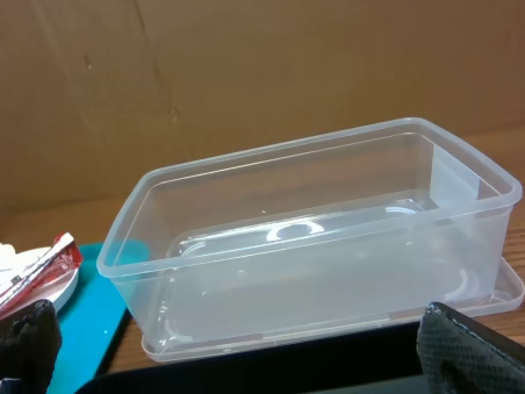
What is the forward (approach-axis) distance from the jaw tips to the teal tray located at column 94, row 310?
23.5 centimetres
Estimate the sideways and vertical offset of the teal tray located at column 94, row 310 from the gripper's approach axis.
left 15.3 centimetres / down 21.9 centimetres
